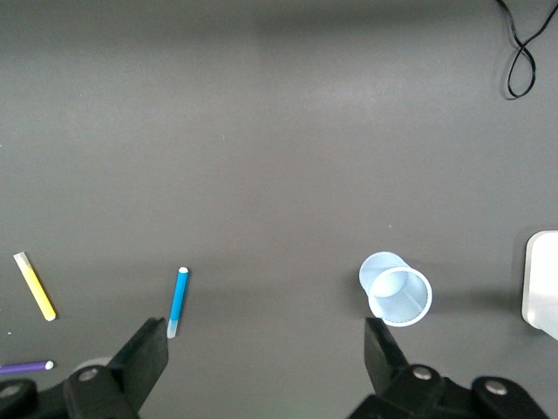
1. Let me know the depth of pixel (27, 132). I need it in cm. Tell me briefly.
From where the picture was taken, pixel (27, 132) is about 55.1 centimeters away.
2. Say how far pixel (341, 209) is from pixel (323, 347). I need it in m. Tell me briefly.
The straight-line distance between pixel (341, 209) and pixel (323, 347) is 0.251 meters.
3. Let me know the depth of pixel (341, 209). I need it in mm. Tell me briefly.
Pixel (341, 209) sits 556 millimeters from the camera.
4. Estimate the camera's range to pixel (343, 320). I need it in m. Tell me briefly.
From the viewpoint of this photo, pixel (343, 320) is 0.590 meters away.
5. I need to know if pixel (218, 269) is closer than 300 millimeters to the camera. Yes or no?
No
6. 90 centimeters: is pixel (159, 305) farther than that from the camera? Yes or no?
No
